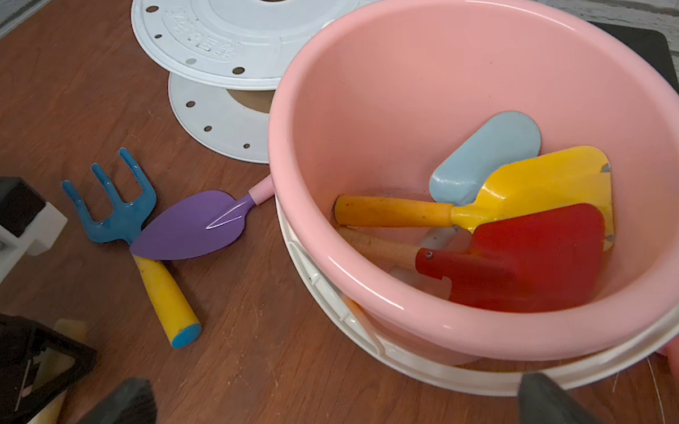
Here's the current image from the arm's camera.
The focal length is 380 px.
### The spot at pixel (112, 412) is how far from the camera?
Around 8.4 cm.

### What is the depth value of the spot at pixel (152, 356)?
Around 32.0 cm.

### closest to cam between the spot at pixel (665, 61) and the spot at pixel (654, 328)?
The spot at pixel (654, 328).

### Tell me the distance from the viewpoint to the spot at pixel (218, 241).
Around 35.8 cm.

### What's the distance to the spot at pixel (216, 184) from the camera position?
Around 39.8 cm.

